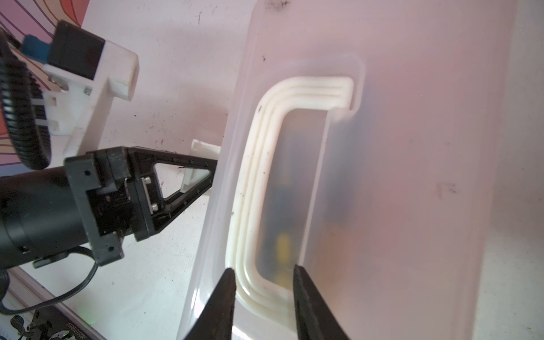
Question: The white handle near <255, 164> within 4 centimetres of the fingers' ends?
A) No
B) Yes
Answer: A

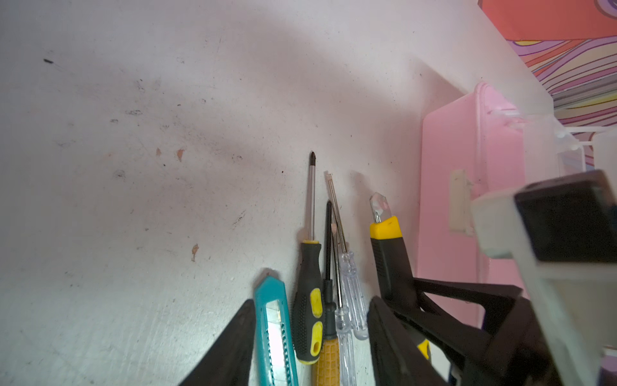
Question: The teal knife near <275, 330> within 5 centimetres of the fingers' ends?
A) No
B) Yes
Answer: A

